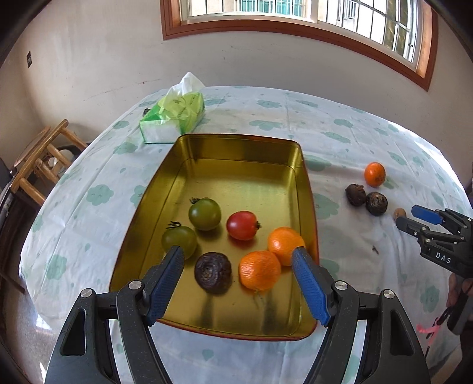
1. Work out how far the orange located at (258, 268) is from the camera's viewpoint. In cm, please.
14.7 cm.
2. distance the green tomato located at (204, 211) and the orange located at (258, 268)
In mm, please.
83 mm.
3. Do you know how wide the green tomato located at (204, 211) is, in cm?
3.6 cm.
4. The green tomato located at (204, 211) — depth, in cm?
19.0 cm.
